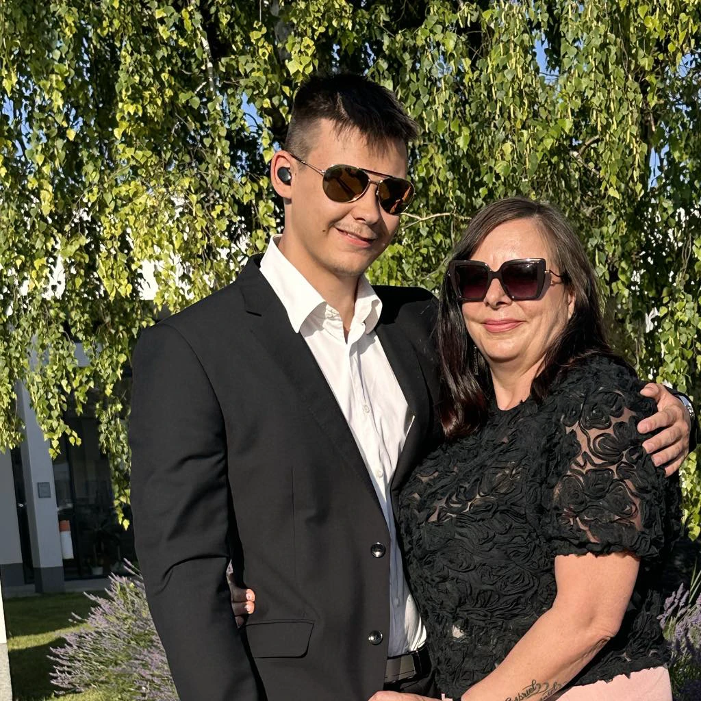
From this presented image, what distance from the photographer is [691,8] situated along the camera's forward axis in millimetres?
4930

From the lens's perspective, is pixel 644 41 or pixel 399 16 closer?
pixel 644 41

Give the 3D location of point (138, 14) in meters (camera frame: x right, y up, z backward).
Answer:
(-1.13, 1.80, -5.67)

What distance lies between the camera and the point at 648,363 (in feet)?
19.1

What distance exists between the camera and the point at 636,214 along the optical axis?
5.42 meters

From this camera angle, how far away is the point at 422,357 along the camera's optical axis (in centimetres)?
258

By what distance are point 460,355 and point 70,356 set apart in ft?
15.0

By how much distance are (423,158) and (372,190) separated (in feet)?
10.7

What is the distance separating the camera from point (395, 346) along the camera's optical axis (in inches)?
97.9

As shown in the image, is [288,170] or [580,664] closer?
[580,664]

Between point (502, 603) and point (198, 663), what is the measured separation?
1.98ft

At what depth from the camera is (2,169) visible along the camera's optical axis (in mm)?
5789

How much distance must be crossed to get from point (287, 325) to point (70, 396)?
12124 mm

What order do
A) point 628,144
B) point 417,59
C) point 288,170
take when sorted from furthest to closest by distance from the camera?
point 417,59 → point 628,144 → point 288,170

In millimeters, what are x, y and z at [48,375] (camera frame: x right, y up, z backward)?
(-1877, -156, -6605)

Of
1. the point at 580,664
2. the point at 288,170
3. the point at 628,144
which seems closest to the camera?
the point at 580,664

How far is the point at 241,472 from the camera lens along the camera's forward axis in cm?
206

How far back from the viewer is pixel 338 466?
2.12 meters

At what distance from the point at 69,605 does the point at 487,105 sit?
10.0 meters

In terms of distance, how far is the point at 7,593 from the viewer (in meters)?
14.5

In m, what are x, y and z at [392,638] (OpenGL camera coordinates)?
(0.09, -0.60, -2.22)

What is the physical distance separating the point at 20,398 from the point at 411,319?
38.5 feet

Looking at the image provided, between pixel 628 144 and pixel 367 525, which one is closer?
pixel 367 525
